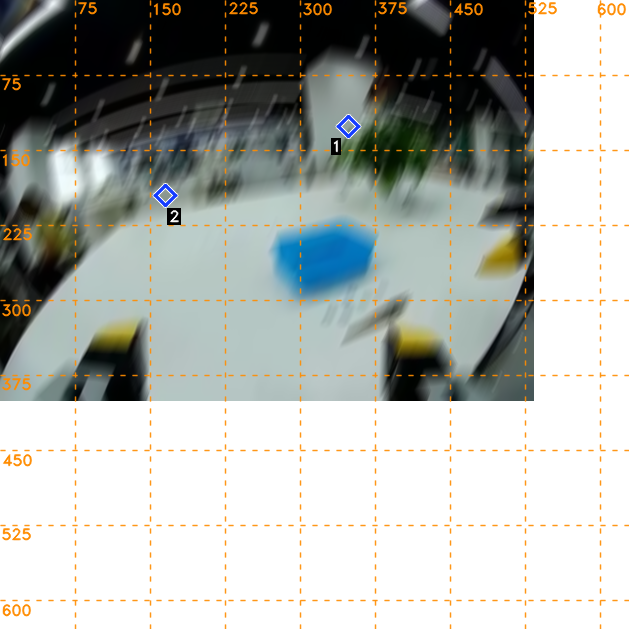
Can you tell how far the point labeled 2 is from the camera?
It's about 250 centimetres away.
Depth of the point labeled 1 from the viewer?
Maybe 289 centimetres.
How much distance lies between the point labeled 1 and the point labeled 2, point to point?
Approximately 267 centimetres.
